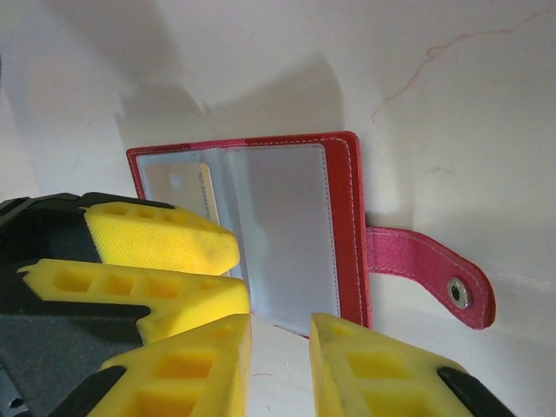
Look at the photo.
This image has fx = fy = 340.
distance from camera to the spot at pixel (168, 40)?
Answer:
about 18 cm
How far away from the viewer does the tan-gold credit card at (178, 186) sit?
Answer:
about 20 cm
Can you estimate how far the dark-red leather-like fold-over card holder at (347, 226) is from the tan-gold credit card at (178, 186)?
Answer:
about 10 cm
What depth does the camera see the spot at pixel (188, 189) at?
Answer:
about 19 cm
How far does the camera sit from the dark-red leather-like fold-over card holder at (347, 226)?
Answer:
about 14 cm
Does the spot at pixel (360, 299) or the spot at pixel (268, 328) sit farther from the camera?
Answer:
the spot at pixel (268, 328)
